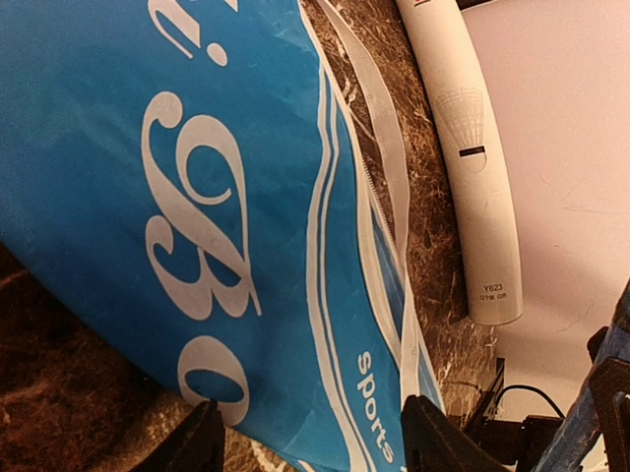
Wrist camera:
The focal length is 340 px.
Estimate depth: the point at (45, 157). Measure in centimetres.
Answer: 6.7 cm
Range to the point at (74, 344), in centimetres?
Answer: 8.4 cm
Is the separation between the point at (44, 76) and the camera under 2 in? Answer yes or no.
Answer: no
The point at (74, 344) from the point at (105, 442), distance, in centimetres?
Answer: 3.5 cm
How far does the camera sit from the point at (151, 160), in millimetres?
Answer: 92 mm
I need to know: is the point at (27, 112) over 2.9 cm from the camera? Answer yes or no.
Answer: yes
